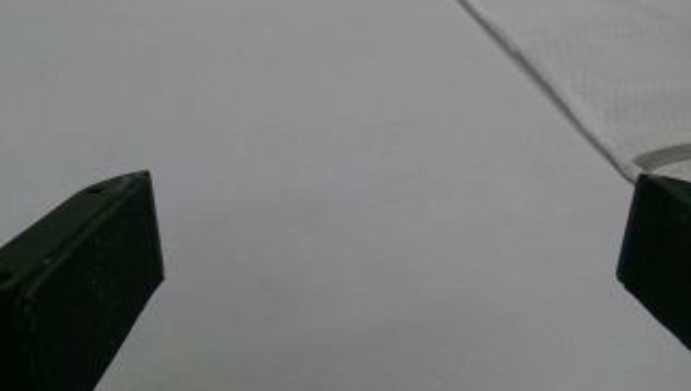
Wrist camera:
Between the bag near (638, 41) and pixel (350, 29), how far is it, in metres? I get 0.217 metres.
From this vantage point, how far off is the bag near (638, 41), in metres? The depth is 0.341 metres.
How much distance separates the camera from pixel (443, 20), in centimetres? About 32.2 centimetres.
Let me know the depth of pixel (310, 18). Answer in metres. It's roughly 0.301 metres from the lens.
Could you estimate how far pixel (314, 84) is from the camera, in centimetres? Its depth is about 25.7 centimetres.
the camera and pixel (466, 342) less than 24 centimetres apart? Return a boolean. true
